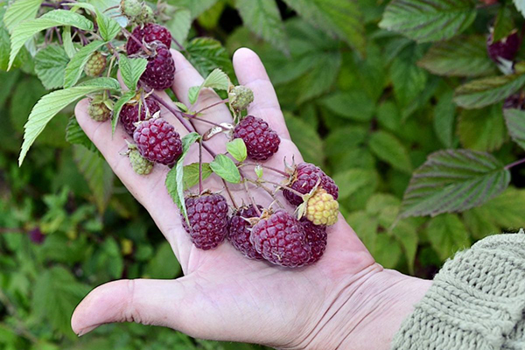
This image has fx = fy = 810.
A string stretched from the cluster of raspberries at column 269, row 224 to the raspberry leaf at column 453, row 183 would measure 0.11 m.
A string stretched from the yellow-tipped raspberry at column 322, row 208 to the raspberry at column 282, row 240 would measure 0.02 m.
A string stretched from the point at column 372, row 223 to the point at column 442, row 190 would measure 0.05 m.
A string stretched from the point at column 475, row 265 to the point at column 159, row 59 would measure 0.15 m.
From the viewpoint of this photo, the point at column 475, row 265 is 0.32 m away.
